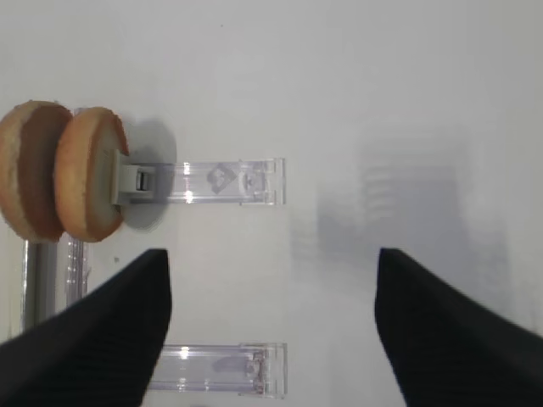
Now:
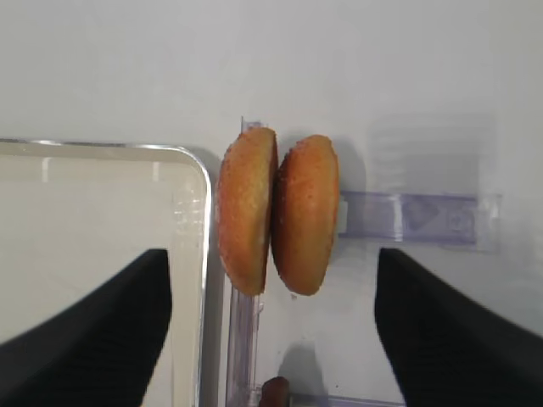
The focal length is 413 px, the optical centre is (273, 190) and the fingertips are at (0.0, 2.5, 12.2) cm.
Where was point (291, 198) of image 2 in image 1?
[57, 155]
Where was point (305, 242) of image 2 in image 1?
[63, 189]
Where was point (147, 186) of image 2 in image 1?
out of view
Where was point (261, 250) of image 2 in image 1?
[17, 194]
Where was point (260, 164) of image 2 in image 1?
[14, 122]
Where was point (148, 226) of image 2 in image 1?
out of view
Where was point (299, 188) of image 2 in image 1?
[62, 146]
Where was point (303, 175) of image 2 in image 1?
[66, 135]
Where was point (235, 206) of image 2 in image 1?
out of view
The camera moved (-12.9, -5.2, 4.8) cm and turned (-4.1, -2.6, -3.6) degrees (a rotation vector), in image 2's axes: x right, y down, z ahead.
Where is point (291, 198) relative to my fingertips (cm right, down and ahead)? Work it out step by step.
Match in image 1: (57, 155)
Lens distortion: small
Corrected for the turn = (57, 155) rotated by (4.1, 2.6, 3.6) degrees = (82, 113)
Disparity in x = 82 - 291 = -209 px
Pixels from centre = 82 - 273 = -191 px
Depth = (focal length × move right - pixels from centre × move ahead) / disparity = (413 × (-12.9) - (-191) × 4.8) / (-209) = (-5327.7 - (-916.8)) / (-209) = -4410.9 / (-209) = 21.1 cm
Right of the camera = (x - centre x) × depth / focal length = (291 - 273) × 21.1 / 413 = 0.9 cm
Down from the camera = (y - centre y) × depth / focal length = (198 - 190) × 21.1 / 413 = 0.4 cm
Offset = (right, down, depth) - fingertips = (0.9, 0.4, 21.1) - (0.0, 2.5, 12.2) = (0.9, -2.1, 8.9) cm
Between the fingers? no
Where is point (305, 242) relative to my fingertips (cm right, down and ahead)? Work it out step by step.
Match in image 1: (63, 189)
Lens distortion: small
Corrected for the turn = (63, 189) rotated by (4.1, 2.6, 3.6) degrees = (87, 147)
Disparity in x = 87 - 305 = -218 px
Pixels from centre = 87 - 273 = -186 px
Depth = (focal length × move right - pixels from centre × move ahead) / disparity = (413 × (-12.9) - (-186) × 4.8) / (-218) = (-5327.7 - (-892.8)) / (-218) = -4434.9 / (-218) = 20.3 cm
Right of the camera = (x - centre x) × depth / focal length = (305 - 273) × 20.3 / 413 = 1.6 cm
Down from the camera = (y - centre y) × depth / focal length = (242 - 190) × 20.3 / 413 = 2.6 cm
Offset = (right, down, depth) - fingertips = (1.6, 2.6, 20.3) - (0.0, 2.5, 12.2) = (1.6, 0.1, 8.1) cm
Between the fingers? no
